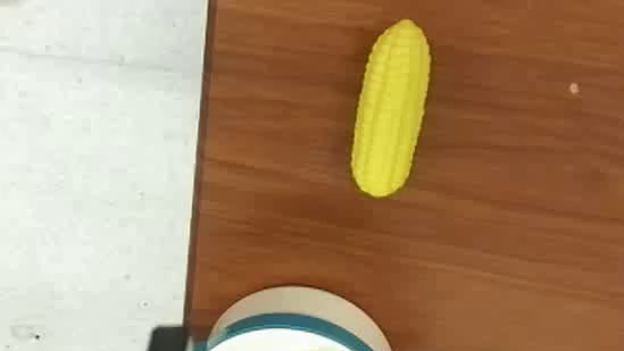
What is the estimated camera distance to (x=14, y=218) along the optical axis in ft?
4.560

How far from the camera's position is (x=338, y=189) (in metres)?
0.481

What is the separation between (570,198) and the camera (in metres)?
0.463

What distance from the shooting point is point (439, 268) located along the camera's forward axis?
0.491 metres

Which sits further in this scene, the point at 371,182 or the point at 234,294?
the point at 234,294

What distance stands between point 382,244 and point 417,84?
0.117 m

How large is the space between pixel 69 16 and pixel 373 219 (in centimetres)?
88.2

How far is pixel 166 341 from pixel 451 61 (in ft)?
1.068

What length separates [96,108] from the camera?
1292 mm

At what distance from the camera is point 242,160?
1.580 feet

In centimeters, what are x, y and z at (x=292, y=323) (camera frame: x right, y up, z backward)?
(-1.1, -8.2, -45.8)

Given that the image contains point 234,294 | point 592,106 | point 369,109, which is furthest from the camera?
point 234,294

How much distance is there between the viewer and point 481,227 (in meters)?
0.478

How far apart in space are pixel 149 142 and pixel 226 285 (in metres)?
0.825

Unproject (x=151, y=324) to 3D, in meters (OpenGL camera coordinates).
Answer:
(-0.288, -0.267, -1.464)

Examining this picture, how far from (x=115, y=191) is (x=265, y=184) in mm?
915

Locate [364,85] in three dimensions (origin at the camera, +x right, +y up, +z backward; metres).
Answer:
(0.025, 0.043, -0.416)

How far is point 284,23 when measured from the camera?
0.447 meters

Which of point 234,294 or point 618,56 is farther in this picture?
point 234,294

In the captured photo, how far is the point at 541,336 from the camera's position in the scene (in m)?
0.500

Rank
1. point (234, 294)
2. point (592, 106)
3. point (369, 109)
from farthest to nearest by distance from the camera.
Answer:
point (234, 294) → point (592, 106) → point (369, 109)

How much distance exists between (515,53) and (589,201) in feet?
0.306
